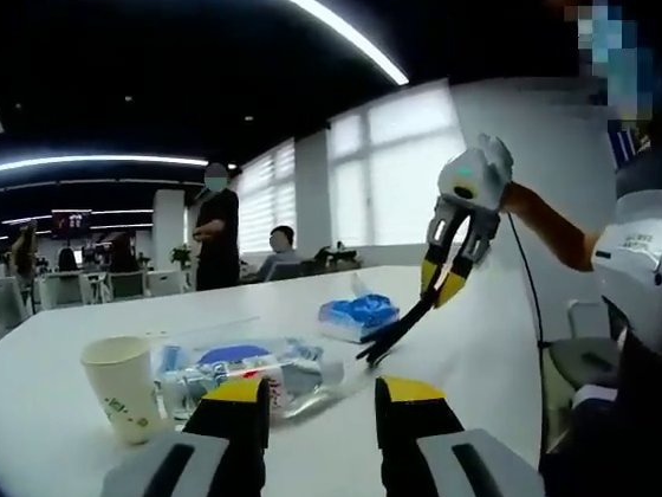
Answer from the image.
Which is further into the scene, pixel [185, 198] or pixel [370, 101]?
pixel [185, 198]
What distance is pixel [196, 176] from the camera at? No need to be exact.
about 4.9 metres
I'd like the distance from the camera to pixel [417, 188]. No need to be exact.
about 2.5 metres
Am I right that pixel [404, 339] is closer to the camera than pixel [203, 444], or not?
no
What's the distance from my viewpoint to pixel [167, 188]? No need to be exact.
about 4.7 metres
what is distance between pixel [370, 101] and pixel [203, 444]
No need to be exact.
about 3.5 metres
